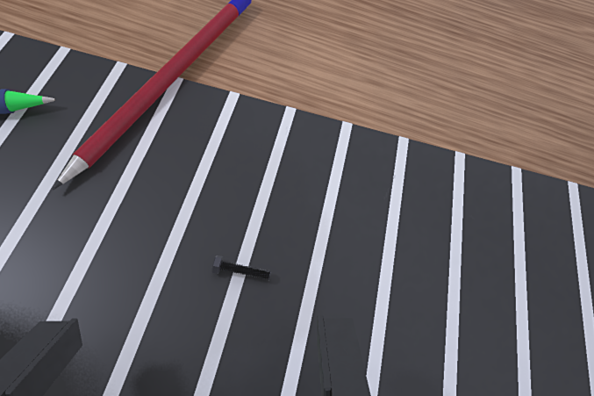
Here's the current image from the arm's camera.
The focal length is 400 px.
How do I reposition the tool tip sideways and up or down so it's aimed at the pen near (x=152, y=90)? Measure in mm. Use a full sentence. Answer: Depth aside, aligning with the pen near (x=152, y=90) needs a move of 38 millimeters to the left and 64 millimeters up.
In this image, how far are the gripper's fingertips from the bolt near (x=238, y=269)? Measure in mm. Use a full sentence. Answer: Measured from the fingertips, the bolt near (x=238, y=269) is 41 millimeters away.
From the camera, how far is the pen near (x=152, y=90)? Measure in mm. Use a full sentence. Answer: The distance from the camera to the pen near (x=152, y=90) is 185 millimeters.
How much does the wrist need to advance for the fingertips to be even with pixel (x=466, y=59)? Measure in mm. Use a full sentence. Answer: Depth-wise, along the approach, pixel (x=466, y=59) lies in front of the fingers by 148 millimeters.
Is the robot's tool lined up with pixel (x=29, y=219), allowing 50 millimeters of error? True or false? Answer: False.
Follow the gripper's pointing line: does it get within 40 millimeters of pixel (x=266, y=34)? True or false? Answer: False.
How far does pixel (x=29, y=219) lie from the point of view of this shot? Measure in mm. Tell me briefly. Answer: Pixel (x=29, y=219) sits 158 millimeters from the camera.
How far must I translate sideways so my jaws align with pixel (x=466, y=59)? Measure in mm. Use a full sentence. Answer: Seen from the wrist camera, pixel (x=466, y=59) is offset from the fingertips by 128 millimeters to the right.
